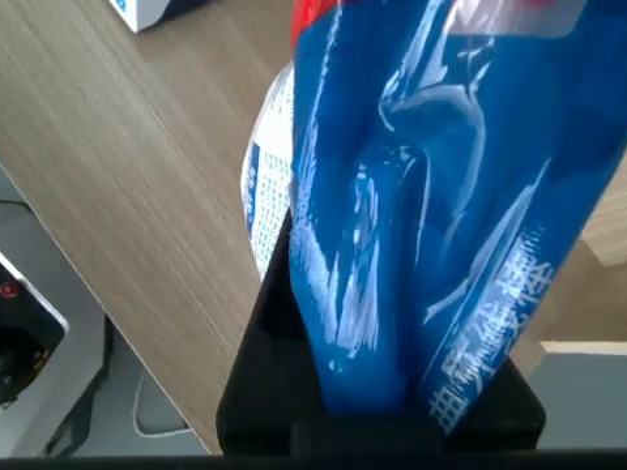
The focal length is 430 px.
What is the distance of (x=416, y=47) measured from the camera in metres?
0.058

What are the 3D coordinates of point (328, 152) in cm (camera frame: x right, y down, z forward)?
(0.2, -1.2, 6.4)

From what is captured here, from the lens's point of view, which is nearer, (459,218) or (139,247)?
(459,218)

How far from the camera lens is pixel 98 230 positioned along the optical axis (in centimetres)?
37.2

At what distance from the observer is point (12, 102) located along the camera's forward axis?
370 mm

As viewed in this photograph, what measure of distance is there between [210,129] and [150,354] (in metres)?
0.218

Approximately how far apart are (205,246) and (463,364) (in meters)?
0.354

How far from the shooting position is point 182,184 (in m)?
0.401

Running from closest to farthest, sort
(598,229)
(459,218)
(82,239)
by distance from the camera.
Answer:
(459,218)
(82,239)
(598,229)

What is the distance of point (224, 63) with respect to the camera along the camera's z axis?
0.440m

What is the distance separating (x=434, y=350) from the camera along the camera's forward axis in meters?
0.066

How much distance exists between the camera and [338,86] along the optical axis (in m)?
0.061

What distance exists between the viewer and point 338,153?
6.4cm

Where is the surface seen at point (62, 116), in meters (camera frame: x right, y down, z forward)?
(-0.227, -0.107, 0.381)

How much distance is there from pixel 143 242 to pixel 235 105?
16.6cm

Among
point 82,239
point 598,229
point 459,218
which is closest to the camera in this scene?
point 459,218

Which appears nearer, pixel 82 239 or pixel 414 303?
pixel 414 303

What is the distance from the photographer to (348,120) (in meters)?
0.063

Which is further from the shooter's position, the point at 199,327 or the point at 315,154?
the point at 199,327

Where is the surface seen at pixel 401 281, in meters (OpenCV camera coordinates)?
(0.013, 0.007, 0.064)

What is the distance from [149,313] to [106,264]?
5.7cm

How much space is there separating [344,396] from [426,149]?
4.0 centimetres

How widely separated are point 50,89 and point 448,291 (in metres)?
0.434
